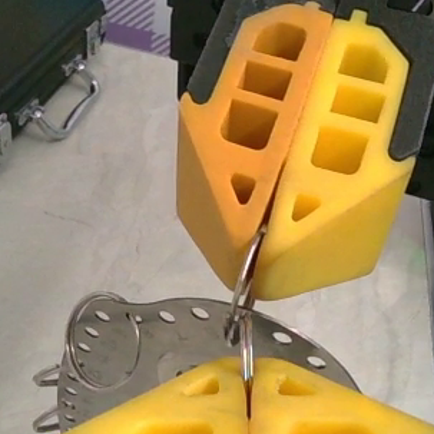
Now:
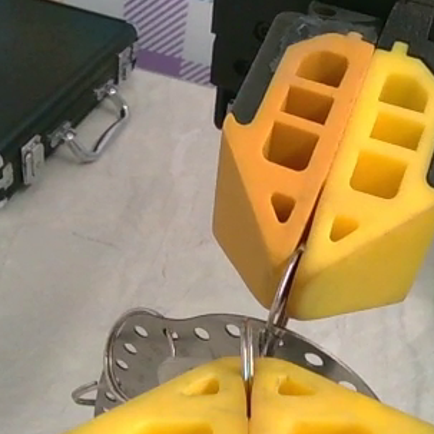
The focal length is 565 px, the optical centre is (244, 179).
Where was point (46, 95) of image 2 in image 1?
[11, 72]
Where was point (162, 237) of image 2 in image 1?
[135, 213]
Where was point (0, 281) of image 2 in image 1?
out of view
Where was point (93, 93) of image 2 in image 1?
[61, 69]
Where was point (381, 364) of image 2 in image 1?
[356, 332]
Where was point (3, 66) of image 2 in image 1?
out of view
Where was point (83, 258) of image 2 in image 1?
[55, 237]
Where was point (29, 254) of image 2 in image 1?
out of view
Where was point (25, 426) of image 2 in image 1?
out of view
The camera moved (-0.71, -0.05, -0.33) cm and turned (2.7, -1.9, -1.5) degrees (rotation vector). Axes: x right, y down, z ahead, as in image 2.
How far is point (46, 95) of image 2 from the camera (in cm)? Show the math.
In image 1: (11, 72)
Lens distortion: small
Without the rotation = (11, 72) rotated by (-2.7, 1.9, 1.5) degrees = (37, 95)
Disparity in x = 37 − 46 = -9 px, too small to triangulate
Depth ≈ 52.1 cm
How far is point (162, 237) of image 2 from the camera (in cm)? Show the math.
In image 1: (135, 213)
Lens distortion: small
Without the rotation = (135, 213) rotated by (-2.7, 1.9, 1.5) degrees = (153, 237)
Disparity in x = 153 − 162 = -9 px, too small to triangulate
Depth ≈ 49.3 cm
